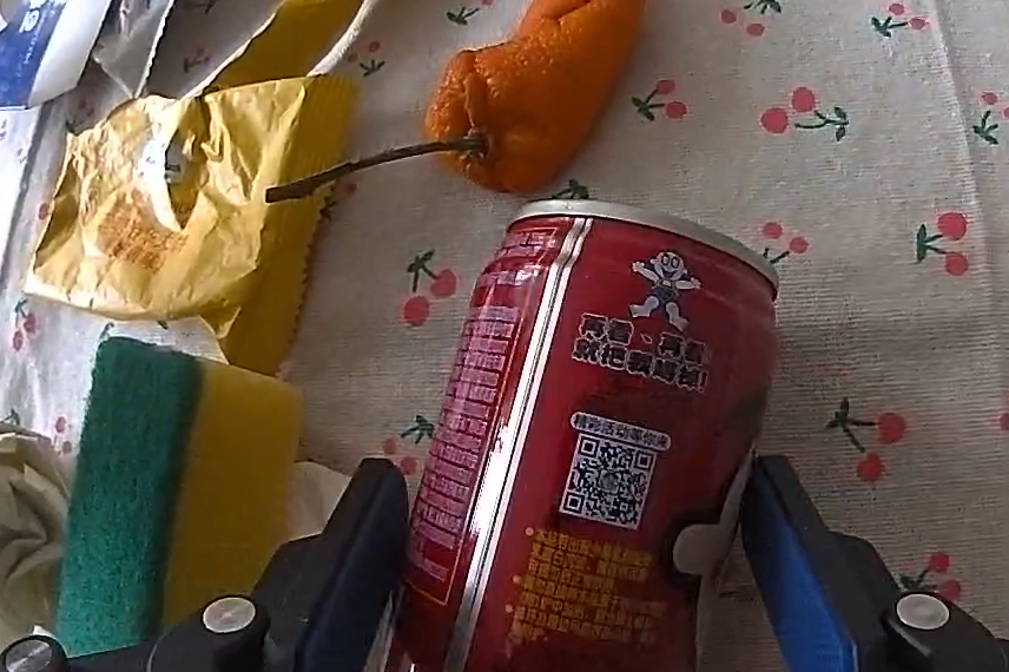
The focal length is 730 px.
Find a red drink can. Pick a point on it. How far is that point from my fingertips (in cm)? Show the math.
Where the fingertips would meet: at (582, 489), depth ~ 12.9 cm
Red drink can: at (584, 462), depth ~ 9.3 cm
Ahead = object depth - fingertip depth = 9.3 - 12.9 = -3.6 cm
Right of the fingertips ~ 0.0 cm
Down from the fingertips ~ -1.4 cm
Total distance = sqrt(ahead**2 + right**2 + down**2) = sqrt((-3.6)**2 + 0.0**2 + (-1.4)**2) = 3.9 cm
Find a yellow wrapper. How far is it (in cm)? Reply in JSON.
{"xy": [182, 191], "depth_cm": 17.7}
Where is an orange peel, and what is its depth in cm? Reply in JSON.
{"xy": [549, 73], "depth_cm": 14.7}
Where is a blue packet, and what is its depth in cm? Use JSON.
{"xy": [64, 12], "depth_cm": 19.2}
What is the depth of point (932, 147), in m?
0.140
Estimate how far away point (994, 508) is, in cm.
11.8
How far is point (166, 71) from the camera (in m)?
0.209
